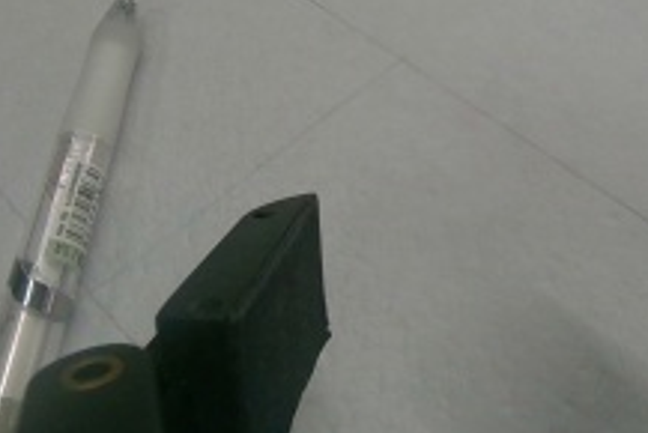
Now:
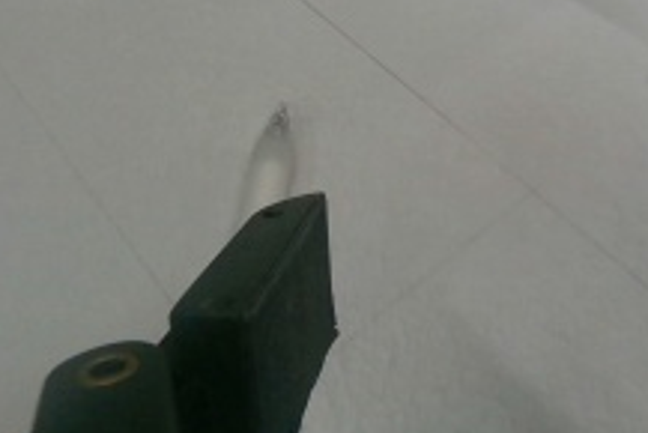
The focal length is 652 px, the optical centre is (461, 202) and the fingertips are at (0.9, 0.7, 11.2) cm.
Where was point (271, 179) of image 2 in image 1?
[113, 60]
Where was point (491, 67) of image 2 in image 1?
out of view
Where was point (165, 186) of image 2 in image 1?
out of view
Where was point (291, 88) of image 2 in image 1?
out of view
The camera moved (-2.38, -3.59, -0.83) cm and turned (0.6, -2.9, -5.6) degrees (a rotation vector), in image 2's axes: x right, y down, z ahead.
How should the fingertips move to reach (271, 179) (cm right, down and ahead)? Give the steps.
In image 1: (113, 60)
Lens distortion: small
Corrected for the turn = (113, 60) rotated by (-0.6, 2.9, 5.6) degrees = (170, 40)
Disparity in y = 40 - 179 = -139 px
Pixels from centre = 40 - 202 = -162 px
Depth = (focal length · move down - pixels from centre · move ahead) / disparity = (652 · (-3.59) - (-162) · (-0.83)) / (-139) = (-2340.68 - 134.46) / (-139) = -2475.14 / (-139) = 17.8 cm
Right of the camera = (x - centre x) · depth / focal length = (271 - 461) · 17.8 / 652 = -5.2 cm
Down from the camera = (y - centre y) · depth / focal length = (179 - 202) · 17.8 / 652 = -0.6 cm
From the fingertips = (right, down, depth) - fingertips = (-5.2, -0.6, 17.8) - (0.9, 0.7, 11.2) = (-6.1, -1.3, 6.6) cm
Between the fingers? no
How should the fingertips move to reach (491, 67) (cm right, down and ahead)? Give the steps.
In image 1: out of view, so can't triangulate
Depth by eye ≈ 21.2 cm
Right of the camera = (x - centre x) · depth / focal length = (491 - 461) · 21.2 / 652 = 1.0 cm
Down from the camera = (y - centre y) · depth / focal length = (67 - 202) · 21.2 / 652 = -4.4 cm
From the fingertips = (right, down, depth) - fingertips = (1.0, -4.4, 21.2) - (0.9, 0.7, 11.2) = (0.1, -5.1, 10.0) cm
Between the fingers? no
